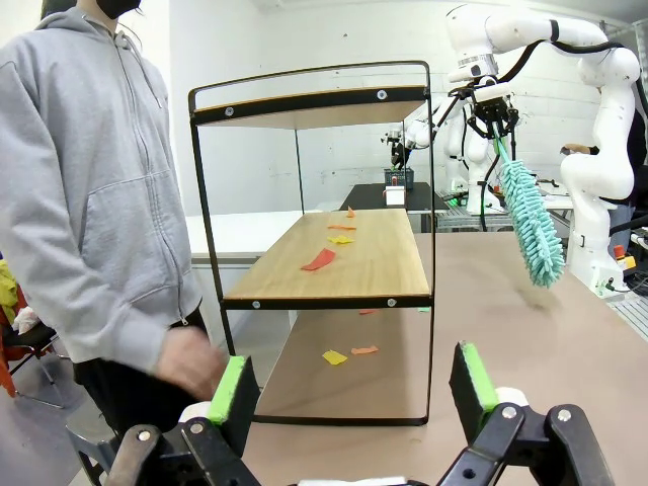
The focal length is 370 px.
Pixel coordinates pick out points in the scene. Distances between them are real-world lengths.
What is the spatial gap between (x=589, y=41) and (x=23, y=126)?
1081 millimetres

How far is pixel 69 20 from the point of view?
385 mm

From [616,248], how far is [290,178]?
9.680 feet

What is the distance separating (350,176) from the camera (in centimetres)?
351.6

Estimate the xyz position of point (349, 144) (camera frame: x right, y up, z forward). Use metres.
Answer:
(0.241, 1.003, 3.423)

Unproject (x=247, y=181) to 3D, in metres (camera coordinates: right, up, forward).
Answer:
(-0.584, 0.508, 2.708)

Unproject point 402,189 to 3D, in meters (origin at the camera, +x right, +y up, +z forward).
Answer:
(0.439, 0.333, 2.024)

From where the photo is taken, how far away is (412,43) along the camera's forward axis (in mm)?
3094

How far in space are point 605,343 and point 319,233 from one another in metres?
0.489

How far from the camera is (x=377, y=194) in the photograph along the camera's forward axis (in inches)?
85.88

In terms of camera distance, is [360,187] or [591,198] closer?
[591,198]

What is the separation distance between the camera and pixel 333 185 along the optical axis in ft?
11.683

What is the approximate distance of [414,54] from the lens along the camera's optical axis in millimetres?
3124

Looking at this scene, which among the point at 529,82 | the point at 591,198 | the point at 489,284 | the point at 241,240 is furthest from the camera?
the point at 529,82

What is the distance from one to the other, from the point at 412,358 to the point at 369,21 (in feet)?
11.516

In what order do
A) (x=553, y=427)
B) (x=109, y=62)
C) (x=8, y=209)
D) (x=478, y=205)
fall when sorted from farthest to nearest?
(x=478, y=205) > (x=109, y=62) > (x=8, y=209) > (x=553, y=427)

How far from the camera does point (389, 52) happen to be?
10.315 feet

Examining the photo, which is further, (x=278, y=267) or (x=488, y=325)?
(x=488, y=325)

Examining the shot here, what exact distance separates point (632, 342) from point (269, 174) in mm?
3083

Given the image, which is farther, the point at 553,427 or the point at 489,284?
the point at 489,284

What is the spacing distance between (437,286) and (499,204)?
4.860ft

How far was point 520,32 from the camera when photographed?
0.621 m

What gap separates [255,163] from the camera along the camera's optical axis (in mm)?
2868
